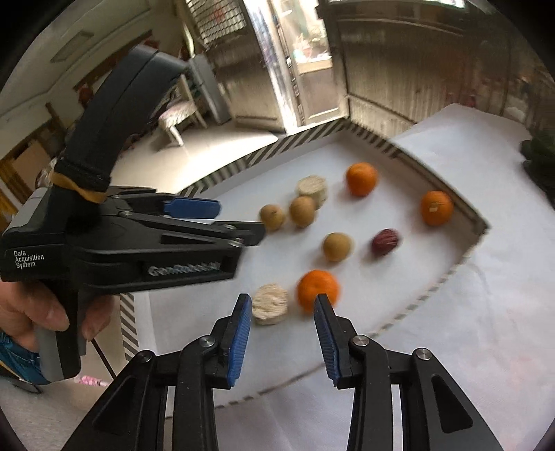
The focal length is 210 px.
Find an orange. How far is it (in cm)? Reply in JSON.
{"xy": [316, 282], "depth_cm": 14.2}
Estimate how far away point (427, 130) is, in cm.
24.6
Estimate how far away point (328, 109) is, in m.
1.737
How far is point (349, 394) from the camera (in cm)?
11.7
